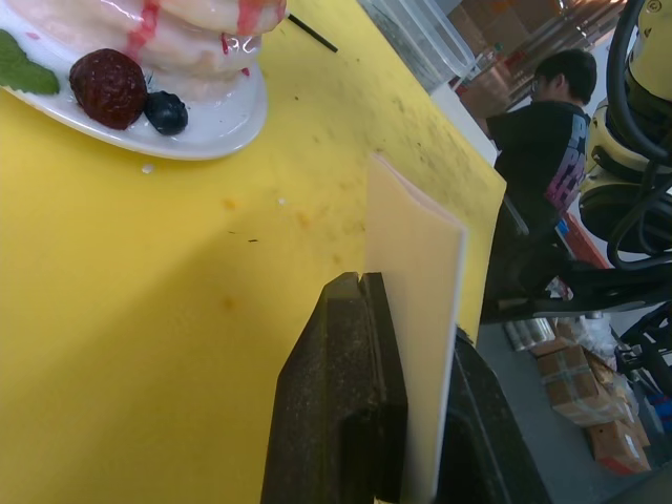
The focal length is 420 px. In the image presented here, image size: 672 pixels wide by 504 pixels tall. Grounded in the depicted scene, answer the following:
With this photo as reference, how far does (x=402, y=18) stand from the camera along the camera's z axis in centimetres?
42.4

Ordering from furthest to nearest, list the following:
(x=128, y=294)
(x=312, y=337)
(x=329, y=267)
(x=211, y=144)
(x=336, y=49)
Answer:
(x=336, y=49) → (x=329, y=267) → (x=211, y=144) → (x=128, y=294) → (x=312, y=337)

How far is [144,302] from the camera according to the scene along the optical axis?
11.2 cm

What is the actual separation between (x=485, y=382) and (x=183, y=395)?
79mm

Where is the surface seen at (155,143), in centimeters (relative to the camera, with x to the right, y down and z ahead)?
(-5.6, -3.4, 12.6)

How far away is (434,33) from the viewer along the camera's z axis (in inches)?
16.43

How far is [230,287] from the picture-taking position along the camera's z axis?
134 mm

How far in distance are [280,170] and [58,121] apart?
8.7 cm

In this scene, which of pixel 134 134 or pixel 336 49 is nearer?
pixel 134 134

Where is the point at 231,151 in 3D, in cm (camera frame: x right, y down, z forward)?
(-3.9, -3.8, 15.3)

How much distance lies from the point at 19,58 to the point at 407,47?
403 millimetres

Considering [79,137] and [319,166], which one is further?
[319,166]

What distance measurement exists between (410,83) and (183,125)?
323mm

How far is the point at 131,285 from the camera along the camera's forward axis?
0.112 m

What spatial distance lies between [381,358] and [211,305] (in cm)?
7.8

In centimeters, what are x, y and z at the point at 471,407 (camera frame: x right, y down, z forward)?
(1.9, 2.2, 6.0)

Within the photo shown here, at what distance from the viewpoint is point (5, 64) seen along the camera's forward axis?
0.337 feet

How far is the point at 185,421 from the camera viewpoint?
0.105 m

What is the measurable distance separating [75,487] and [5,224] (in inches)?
2.45

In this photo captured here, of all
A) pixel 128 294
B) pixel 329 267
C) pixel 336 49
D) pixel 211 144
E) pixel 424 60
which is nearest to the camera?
pixel 128 294

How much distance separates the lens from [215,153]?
14.6 cm

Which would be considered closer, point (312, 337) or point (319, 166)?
point (312, 337)

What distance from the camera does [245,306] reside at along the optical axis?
0.443 feet
